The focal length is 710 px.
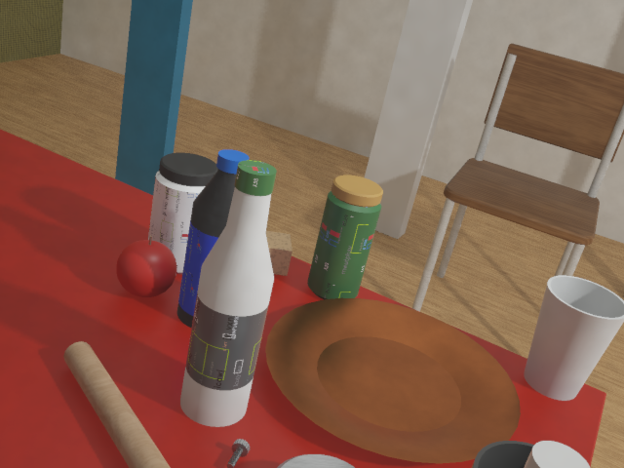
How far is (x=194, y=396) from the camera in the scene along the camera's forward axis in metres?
0.609

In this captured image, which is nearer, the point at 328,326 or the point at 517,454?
the point at 517,454

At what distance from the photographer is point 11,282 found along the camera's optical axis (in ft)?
2.454

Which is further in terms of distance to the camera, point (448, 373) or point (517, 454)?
point (448, 373)

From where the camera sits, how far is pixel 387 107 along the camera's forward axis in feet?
8.774

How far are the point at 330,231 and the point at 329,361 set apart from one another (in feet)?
0.508

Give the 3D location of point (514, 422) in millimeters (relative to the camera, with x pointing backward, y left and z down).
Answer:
(-679, -192, 179)

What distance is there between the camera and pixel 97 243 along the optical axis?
0.858 meters

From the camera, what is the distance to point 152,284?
74.6 cm

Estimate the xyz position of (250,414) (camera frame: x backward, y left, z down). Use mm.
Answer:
(-640, 56, 162)

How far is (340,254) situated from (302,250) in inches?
69.32

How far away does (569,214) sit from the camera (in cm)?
211.4

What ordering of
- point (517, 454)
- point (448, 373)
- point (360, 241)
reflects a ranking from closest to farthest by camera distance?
point (517, 454)
point (448, 373)
point (360, 241)

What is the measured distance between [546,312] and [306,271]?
0.982ft

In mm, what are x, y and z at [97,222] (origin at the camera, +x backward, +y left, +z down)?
(-904, 272, -14)

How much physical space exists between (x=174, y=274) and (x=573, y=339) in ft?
1.376

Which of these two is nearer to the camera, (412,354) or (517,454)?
(517,454)

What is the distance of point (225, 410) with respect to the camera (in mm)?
612

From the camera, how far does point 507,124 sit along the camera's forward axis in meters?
2.345

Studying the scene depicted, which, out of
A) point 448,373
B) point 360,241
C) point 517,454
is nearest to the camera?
point 517,454

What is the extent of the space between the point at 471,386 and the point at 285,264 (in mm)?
268

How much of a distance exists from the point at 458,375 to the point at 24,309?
0.449 metres

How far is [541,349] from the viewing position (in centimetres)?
75.2
